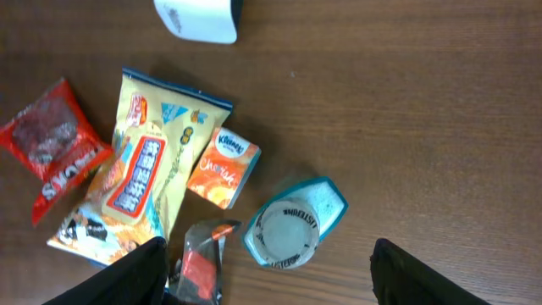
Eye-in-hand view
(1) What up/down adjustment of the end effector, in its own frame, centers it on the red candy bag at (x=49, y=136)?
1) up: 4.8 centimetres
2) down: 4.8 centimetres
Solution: 2
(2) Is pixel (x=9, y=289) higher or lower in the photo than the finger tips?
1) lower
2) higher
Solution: 1
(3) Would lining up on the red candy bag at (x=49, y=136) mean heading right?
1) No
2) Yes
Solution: 1
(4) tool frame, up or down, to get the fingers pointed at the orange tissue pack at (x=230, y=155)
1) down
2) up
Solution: 1
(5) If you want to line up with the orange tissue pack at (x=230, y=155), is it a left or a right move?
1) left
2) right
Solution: 1
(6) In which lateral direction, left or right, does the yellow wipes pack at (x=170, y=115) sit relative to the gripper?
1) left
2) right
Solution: 1
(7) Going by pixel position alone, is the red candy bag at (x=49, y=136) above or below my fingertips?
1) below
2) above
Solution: 2
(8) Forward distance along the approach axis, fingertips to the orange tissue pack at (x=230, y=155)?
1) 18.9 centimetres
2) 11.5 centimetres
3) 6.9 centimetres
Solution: 1
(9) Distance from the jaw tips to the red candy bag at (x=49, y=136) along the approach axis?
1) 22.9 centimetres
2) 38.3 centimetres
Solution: 1
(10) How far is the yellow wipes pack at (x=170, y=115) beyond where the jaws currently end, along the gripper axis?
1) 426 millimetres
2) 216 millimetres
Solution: 2
